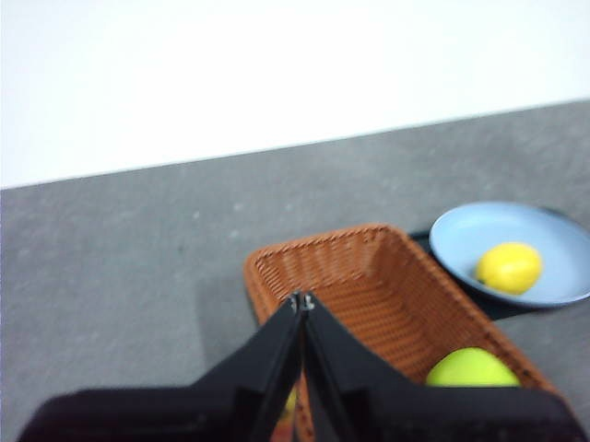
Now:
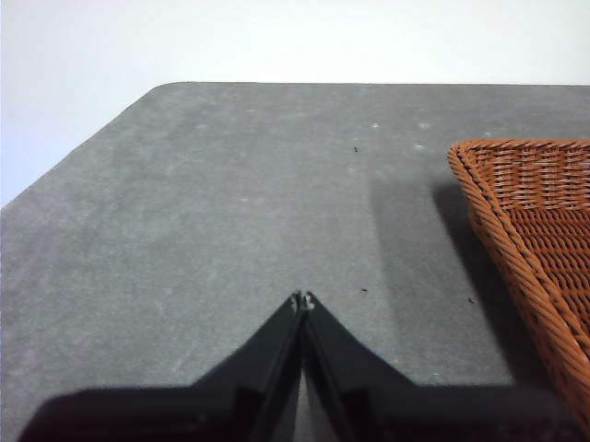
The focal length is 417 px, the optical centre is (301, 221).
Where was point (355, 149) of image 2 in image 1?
[179, 249]
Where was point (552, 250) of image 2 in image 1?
hidden
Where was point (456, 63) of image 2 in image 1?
[259, 134]
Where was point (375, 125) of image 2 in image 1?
[196, 215]
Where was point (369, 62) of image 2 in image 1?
[183, 144]
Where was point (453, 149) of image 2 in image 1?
[246, 261]
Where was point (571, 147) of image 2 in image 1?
[331, 238]
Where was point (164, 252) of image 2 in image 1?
[10, 423]
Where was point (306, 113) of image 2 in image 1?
[131, 212]
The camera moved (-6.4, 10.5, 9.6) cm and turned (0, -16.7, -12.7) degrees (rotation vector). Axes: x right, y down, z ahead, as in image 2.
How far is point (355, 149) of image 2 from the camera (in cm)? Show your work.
Same point in image 1: (179, 249)
Lens distortion: small
With the camera's turn undone = (179, 249) rotated by (0, 16.7, 12.7) degrees = (300, 235)
Disparity in y = 235 − 149 = 86 px
Pixels from centre = 235 − 221 = 14 px
Depth = (focal length × move down − pixels from centre × move ahead) ÷ disparity = (417 × 10.5 − 14 × 9.6) ÷ 86 = (4378.5 − 134.4) ÷ 86 = 4244.1 ÷ 86 = 49.4 cm
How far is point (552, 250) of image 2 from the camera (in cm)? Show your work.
Same point in image 1: hidden, so can't triangulate
Depth by eye ≈ 32.1 cm
